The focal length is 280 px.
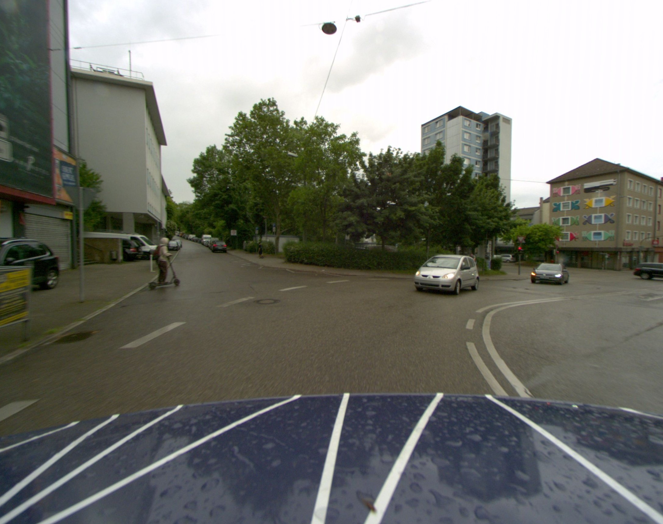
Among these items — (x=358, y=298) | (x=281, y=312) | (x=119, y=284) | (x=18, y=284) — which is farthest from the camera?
(x=119, y=284)

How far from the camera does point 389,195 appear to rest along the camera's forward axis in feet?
58.9

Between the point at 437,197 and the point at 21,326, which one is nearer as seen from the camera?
the point at 21,326

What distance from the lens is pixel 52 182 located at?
12.9 m

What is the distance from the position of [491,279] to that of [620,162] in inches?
1742

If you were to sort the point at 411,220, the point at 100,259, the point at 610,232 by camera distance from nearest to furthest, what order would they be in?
the point at 411,220, the point at 100,259, the point at 610,232

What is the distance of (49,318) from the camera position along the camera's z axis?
7142 mm

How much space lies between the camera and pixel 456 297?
411 inches

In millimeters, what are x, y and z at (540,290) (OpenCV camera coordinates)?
(11323, 1543, 14346)

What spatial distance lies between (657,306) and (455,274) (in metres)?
8.21

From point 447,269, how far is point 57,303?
14.1 meters

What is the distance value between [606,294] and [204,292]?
63.5 ft

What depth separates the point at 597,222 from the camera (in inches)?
1720

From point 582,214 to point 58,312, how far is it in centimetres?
6407

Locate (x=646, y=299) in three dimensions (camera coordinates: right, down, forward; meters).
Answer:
(15.24, 1.82, 12.51)

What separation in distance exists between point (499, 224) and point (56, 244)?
94.2 ft

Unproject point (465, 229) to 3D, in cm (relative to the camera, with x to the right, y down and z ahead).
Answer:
(1170, -280, 2334)

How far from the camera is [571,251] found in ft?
155

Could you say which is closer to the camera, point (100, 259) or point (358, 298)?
point (358, 298)

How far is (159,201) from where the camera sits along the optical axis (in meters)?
37.4

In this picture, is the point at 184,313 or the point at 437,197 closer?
the point at 184,313

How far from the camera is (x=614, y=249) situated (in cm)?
4055

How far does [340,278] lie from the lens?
16.2 meters
